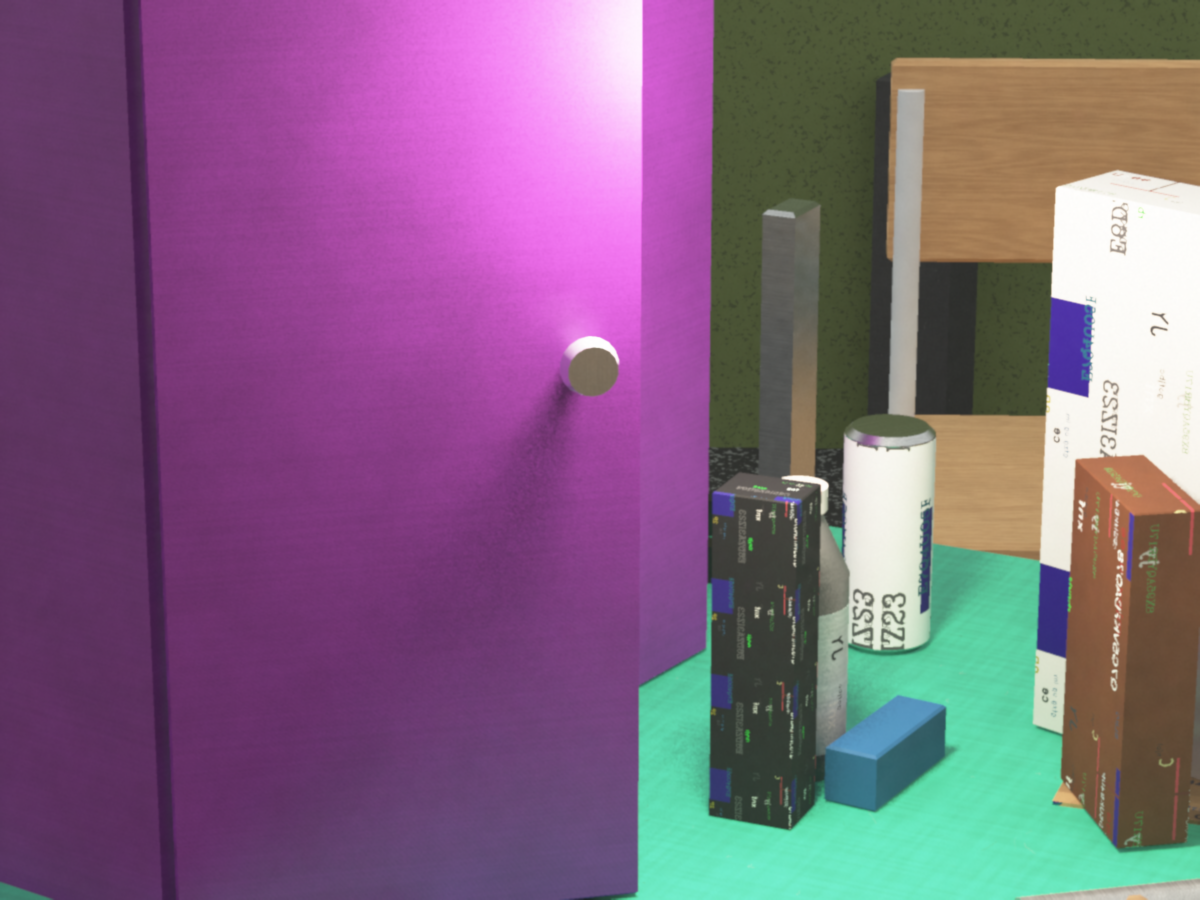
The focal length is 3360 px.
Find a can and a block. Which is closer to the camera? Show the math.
Can: pixel (888, 531), depth ≈ 194.0 cm
Block: pixel (885, 753), depth ≈ 175.4 cm
Compare the depths: 175.4 < 194.0
Closer to the camera: block
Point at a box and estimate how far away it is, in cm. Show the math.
Position in the image: (1131, 650)
Edges: (1123, 847), (1141, 455)
Size in the image = √((1141 - 1123)² + (847 - 455)²) = 392 px
Actual size ≈ 20.1 cm
Depth = focal length × actual size / size in the image = 3360 × 20.1 / 392 = 172.3 cm
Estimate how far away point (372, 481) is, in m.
1.56
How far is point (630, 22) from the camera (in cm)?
152.3
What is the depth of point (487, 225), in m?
1.54
